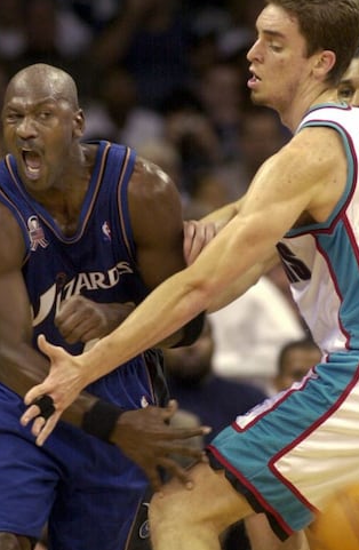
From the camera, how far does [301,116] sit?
32.2 feet

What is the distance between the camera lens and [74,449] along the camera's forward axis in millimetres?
10574

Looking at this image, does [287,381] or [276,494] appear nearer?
[276,494]

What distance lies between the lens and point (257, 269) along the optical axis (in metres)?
10.7

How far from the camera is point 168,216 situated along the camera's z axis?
1042cm

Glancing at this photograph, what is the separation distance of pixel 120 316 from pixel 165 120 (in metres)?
11.7

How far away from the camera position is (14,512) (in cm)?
1012

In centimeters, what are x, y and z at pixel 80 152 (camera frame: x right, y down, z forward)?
(-35, -43, 1051)

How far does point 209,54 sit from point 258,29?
1381 centimetres

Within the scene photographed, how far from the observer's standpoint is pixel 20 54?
22.4 meters

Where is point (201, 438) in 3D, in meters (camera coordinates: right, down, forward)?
(0.11, 0.82, 14.96)

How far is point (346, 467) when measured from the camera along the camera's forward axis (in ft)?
30.2

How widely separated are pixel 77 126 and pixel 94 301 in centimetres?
64

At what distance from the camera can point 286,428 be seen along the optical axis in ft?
30.1

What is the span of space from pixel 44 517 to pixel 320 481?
1.44 m

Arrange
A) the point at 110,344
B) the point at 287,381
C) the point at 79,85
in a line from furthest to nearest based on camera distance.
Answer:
1. the point at 79,85
2. the point at 287,381
3. the point at 110,344

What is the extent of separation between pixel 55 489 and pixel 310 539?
1.29 meters

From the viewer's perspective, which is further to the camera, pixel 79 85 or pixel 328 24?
pixel 79 85

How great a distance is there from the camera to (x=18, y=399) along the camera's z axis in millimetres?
10427

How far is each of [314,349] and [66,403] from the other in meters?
6.75

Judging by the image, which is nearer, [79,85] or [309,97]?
[309,97]

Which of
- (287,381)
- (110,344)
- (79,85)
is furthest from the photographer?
(79,85)

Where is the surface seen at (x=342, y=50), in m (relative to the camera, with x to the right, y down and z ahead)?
(0.54, -0.74, 9.78)
